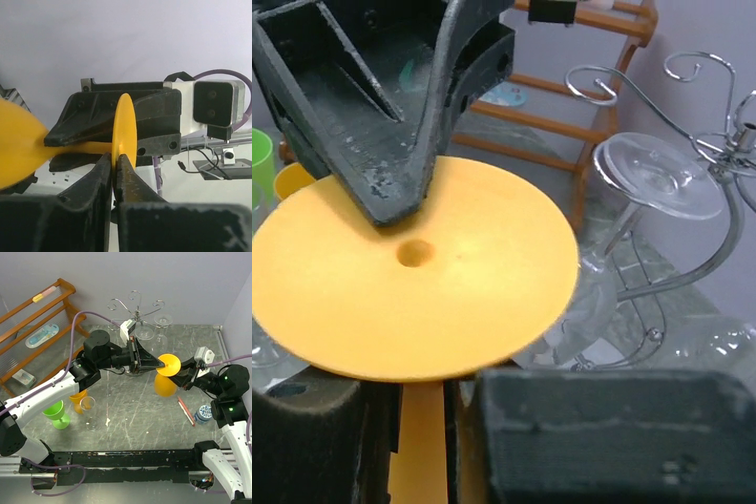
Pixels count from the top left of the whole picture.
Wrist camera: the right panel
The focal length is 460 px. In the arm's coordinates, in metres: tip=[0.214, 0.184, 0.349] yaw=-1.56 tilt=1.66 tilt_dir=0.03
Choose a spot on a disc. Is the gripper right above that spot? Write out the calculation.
Disc: pixel (413, 284)
Spot straight below the gripper: (427, 306)
Gap right in the picture ≈ -0.007 m
Gap up in the picture ≈ -0.028 m, after correcting for the viewing angle (in raw pixels, the point is above the landing spot)
Picture right, in the arm's axes = (cos(yaw), sin(yaw)) = (cos(-1.56), sin(-1.56)) = (0.011, -1.000)
Picture up, in the arm's axes = (-sin(yaw), cos(yaw)) = (1.000, 0.011)
Move = gap right × picture right + gap up × picture up = -0.007 × (0.011, -1.000) + (-0.028) × (1.000, 0.011) = (-0.028, 0.007) m
New position = tip + move = (0.214, 0.184) + (-0.028, 0.007) = (0.186, 0.191) m
Distance to move = √((-0.028)² + 0.007²) = 0.029 m
Lined up (within 0.02 m)? 0.029 ≥ 0.02, so no
